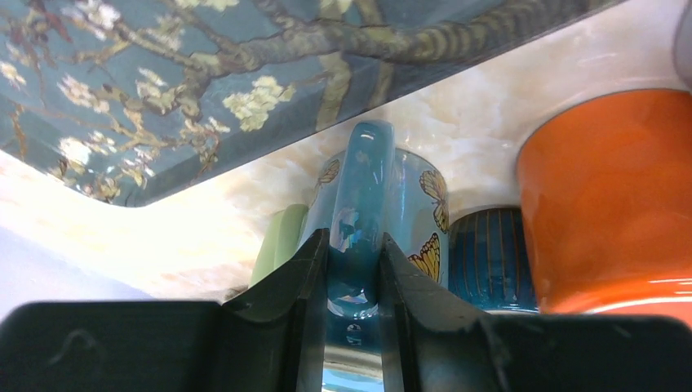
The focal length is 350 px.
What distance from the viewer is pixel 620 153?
13.4 cm

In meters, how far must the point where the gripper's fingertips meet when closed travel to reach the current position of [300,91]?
0.078

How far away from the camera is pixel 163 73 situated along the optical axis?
17.6 cm

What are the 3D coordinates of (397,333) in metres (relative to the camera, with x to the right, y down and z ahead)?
(0.011, 0.032, 0.082)

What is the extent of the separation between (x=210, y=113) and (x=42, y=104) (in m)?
0.113

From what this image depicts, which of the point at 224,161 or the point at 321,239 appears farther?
the point at 224,161

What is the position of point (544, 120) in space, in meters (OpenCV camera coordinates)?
(0.091, -0.036, 0.165)

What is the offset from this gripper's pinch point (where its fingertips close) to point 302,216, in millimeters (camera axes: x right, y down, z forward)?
(-35, -4, 103)

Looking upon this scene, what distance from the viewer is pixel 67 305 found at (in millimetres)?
34

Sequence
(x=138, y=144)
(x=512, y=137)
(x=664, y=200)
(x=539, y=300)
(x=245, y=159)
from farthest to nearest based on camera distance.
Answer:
(x=138, y=144)
(x=245, y=159)
(x=512, y=137)
(x=539, y=300)
(x=664, y=200)

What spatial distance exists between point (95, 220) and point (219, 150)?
0.231 meters

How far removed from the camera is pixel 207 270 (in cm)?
40.7

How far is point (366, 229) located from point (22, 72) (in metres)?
0.216

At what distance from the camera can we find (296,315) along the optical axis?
0.070m

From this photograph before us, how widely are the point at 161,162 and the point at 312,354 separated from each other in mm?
205

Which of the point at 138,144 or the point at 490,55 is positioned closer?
the point at 490,55

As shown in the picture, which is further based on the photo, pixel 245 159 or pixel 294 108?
pixel 245 159

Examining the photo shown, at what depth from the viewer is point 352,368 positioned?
0.427 feet

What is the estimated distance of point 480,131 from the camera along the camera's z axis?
177 millimetres

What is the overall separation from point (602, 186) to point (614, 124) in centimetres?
2.9

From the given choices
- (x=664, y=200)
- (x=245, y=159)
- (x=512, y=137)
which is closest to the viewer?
(x=664, y=200)

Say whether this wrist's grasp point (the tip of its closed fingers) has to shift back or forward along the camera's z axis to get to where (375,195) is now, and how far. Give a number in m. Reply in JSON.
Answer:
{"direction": "back", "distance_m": 0.018}

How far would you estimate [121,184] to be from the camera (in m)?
0.273

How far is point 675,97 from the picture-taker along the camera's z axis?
0.456ft

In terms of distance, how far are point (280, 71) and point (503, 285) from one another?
16.1 centimetres

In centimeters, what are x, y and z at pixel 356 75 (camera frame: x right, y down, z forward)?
(0.2, -5.4, 15.7)

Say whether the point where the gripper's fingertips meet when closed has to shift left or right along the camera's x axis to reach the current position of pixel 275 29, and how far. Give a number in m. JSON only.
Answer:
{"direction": "left", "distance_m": 0.032}
